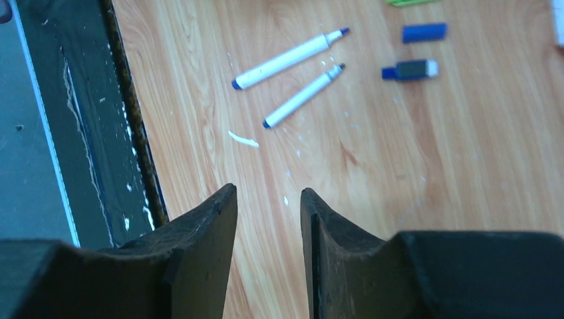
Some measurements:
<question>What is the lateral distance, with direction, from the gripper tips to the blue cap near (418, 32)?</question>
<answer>Right 11.1 cm</answer>
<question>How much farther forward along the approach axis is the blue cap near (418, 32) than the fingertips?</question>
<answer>13.0 cm</answer>
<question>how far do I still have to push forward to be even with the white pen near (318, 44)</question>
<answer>14.4 cm</answer>
